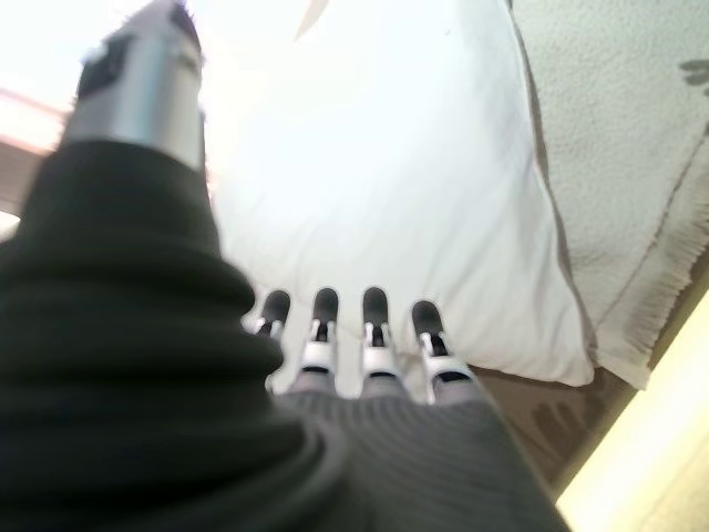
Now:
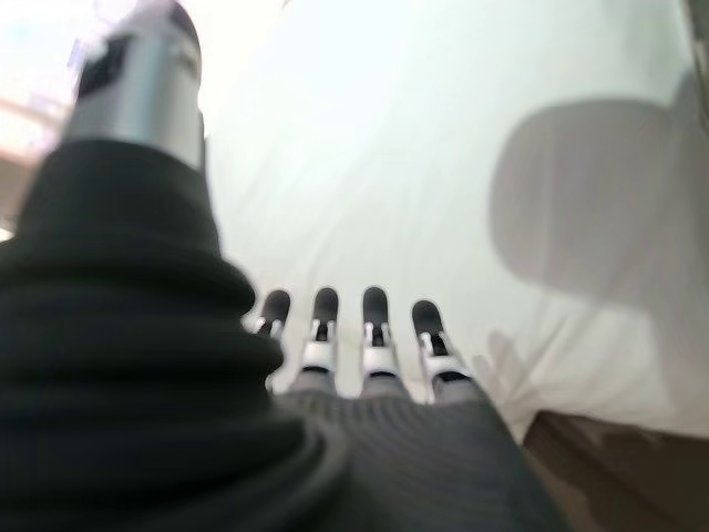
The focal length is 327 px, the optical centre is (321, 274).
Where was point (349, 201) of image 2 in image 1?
[322, 219]
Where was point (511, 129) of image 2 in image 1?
[422, 178]
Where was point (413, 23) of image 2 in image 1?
[372, 90]
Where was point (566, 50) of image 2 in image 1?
[458, 126]
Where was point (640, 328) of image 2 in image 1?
[492, 318]
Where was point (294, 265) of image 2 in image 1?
[283, 266]
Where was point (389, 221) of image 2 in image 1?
[346, 236]
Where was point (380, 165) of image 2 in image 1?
[343, 195]
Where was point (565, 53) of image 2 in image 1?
[457, 128]
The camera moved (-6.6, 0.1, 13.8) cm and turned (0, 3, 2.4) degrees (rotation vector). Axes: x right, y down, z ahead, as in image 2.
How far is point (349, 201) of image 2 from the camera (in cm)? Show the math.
Same point in image 1: (322, 219)
Lens distortion: small
Without the rotation = (322, 219) rotated by (0, -3, -2.4) degrees = (303, 219)
Parallax in x = 303 - 349 = -46 px
Pixels from centre = 303 - 321 = -18 px
Depth = (focal length * move right - pixels from centre * move ahead) / parallax = (327 * (-6.6) - (-18) * 13.8) / (-46) = (-2158.2 - (-248.4)) / (-46) = -1909.8 / (-46) = 41.5 cm
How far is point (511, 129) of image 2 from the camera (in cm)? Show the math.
Same point in image 1: (422, 178)
Lens distortion: small
Without the rotation = (422, 178) rotated by (0, -3, -2.4) degrees = (400, 176)
Parallax in x = 400 - 511 = -111 px
Pixels from centre = 400 - 321 = 79 px
Depth = (focal length * move right - pixels from centre * move ahead) / parallax = (327 * (-6.6) - 79 * 13.8) / (-111) = (-2158.2 - 1090.2) / (-111) = -3248.4 / (-111) = 29.3 cm
